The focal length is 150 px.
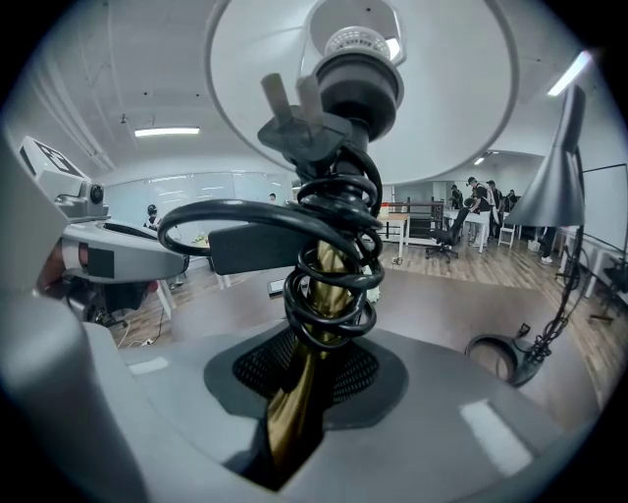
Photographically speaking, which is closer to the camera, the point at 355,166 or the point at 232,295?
the point at 355,166

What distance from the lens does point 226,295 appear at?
20.44 inches

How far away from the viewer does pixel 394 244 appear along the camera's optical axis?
325.1 cm

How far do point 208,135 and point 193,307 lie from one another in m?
4.530

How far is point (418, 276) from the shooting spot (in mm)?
489

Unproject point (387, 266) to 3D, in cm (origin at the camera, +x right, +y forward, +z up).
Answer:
(116.7, 218.7, -30.6)

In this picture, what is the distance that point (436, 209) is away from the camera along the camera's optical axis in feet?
9.033

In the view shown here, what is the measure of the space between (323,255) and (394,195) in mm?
4753

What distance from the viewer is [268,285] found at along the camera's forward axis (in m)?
0.564

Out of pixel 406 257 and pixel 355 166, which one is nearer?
pixel 355 166

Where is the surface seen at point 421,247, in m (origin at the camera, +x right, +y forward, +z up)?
(2.403, 2.869, 0.004)

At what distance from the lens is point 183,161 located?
2.675 metres

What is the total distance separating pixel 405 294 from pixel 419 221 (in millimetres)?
3587

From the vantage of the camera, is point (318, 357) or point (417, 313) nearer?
point (318, 357)

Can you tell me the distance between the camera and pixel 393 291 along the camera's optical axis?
435 millimetres

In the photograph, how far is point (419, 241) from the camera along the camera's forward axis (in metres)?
2.923

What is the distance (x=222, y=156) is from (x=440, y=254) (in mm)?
5638
